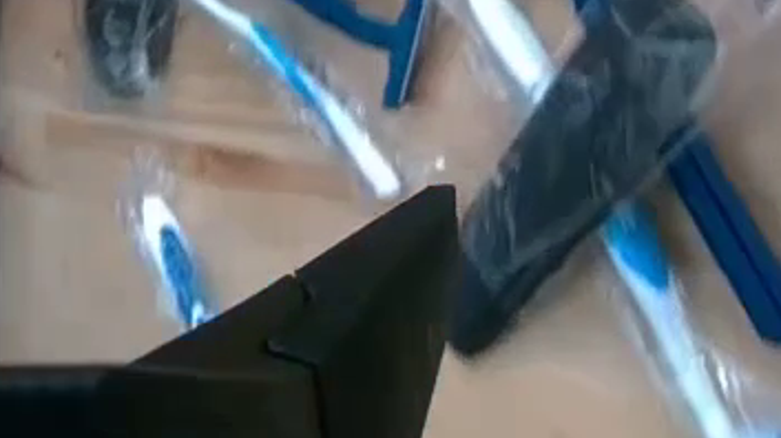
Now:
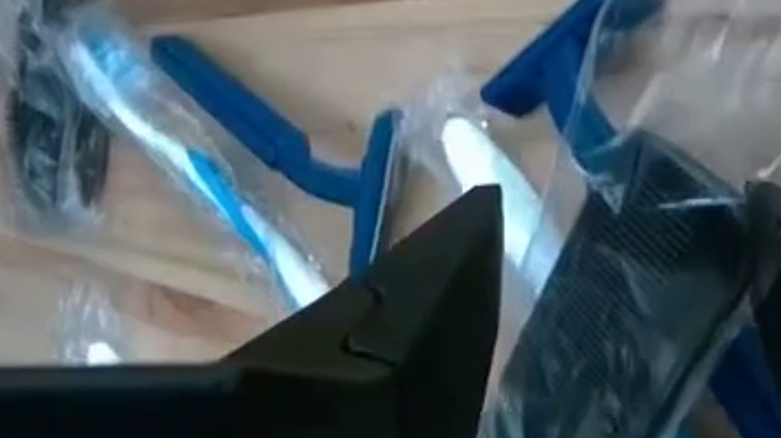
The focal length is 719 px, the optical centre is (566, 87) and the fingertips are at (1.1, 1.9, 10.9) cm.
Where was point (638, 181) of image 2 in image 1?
[637, 5]
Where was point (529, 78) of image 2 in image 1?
out of view
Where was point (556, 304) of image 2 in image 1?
[552, 109]
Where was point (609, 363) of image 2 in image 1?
[594, 149]
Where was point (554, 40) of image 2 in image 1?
out of view
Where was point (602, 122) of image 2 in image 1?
out of view
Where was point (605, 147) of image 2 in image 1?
out of view
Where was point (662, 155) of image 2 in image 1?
out of view
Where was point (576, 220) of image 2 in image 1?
[575, 50]
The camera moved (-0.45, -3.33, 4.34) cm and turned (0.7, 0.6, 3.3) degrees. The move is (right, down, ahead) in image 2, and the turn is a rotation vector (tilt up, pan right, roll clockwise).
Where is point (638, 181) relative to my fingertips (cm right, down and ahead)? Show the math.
In image 1: (637, 5)
Lens distortion: small
Without the rotation = (637, 5) rotated by (-0.7, -0.6, -3.3) degrees = (625, 10)
Parallax in y = 10 - 181 = -171 px
Pixels from centre = 10 - 87 = -77 px
Depth = (focal length * move down - pixels from centre * move ahead) / parallax = (719 * (-3.33) - (-77) * 4.34) / (-171) = (-2394.27 - (-334.18)) / (-171) = -2060.09 / (-171) = 12.0 cm
Right of the camera = (x - centre x) * depth / focal length = (638 - 566) * 12.0 / 719 = 1.2 cm
Down from the camera = (y - centre y) * depth / focal length = (181 - 87) * 12.0 / 719 = 1.6 cm
From the fingertips = (right, down, depth) - fingertips = (1.2, 1.6, 12.0) - (1.1, 1.9, 10.9) = (0.1, -0.3, 1.1) cm
Between the fingers? maybe
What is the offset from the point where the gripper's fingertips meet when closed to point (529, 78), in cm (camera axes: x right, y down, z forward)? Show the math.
In image 1: out of view, so can't triangulate
Estimated depth ~ 14.3 cm
Right of the camera = (x - centre x) * depth / focal length = (529 - 566) * 14.3 / 719 = -0.7 cm
Down from the camera = (y - centre y) * depth / focal length = (78 - 87) * 14.3 / 719 = -0.2 cm
From the fingertips = (right, down, depth) - fingertips = (-0.7, -0.2, 14.3) - (1.1, 1.9, 10.9) = (-1.8, -2.1, 3.4) cm
Between the fingers? no
